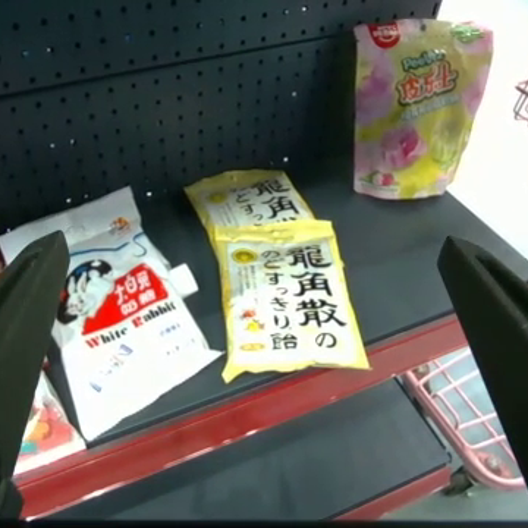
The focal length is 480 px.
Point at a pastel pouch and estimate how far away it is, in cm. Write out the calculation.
Location: (424, 57)
Edges: (356, 108), (476, 110)
Span in the image = sqrt((476 - 356)**2 + (110 - 108)**2) = 120 px
Physical span ~ 14.9 cm
Distance = focal length * physical span / span in the image = 480 * 14.9 / 120 = 59.6 cm
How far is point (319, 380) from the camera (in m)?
0.447
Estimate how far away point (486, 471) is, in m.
0.764
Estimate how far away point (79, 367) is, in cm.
41.6
